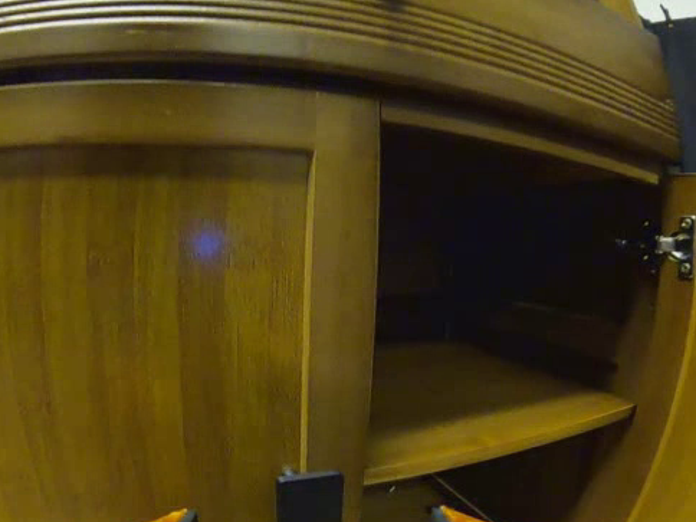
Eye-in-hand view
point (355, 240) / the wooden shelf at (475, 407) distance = 19.2 centimetres
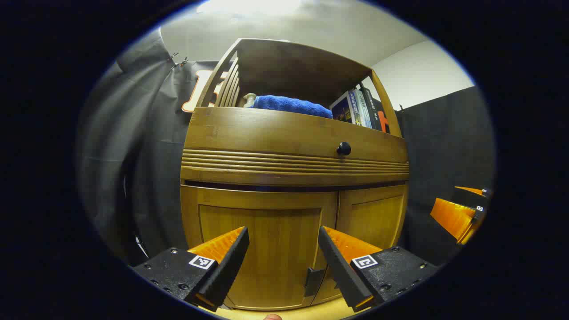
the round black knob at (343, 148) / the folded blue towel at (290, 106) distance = 14.3 centimetres
